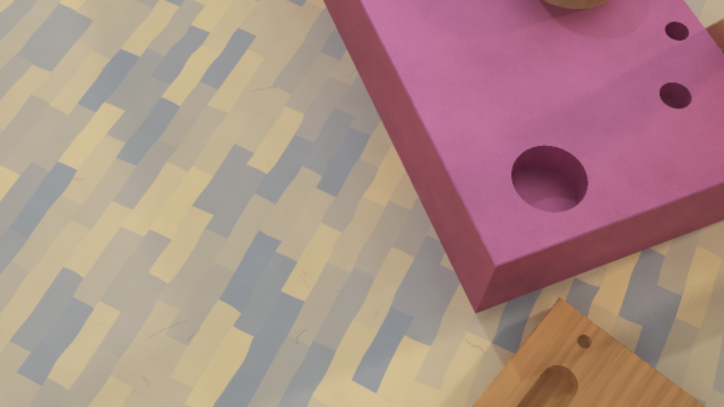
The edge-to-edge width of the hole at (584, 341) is 0.2 in.
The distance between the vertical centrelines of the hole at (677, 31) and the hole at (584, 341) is 4.6 in.
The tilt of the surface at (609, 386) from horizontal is 0 deg.
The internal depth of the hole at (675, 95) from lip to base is 0.3 in.
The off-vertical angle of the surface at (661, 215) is 0 deg.
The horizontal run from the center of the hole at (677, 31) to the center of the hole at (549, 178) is 3.3 in.
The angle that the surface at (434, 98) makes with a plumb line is 90 deg.
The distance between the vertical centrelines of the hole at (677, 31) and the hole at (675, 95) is 1.2 in.
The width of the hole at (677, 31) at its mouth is 0.4 in.
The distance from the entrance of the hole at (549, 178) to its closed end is 0.6 in.
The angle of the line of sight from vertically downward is 28 deg.
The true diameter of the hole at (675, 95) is 0.5 in.
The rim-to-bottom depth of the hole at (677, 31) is 0.3 in.
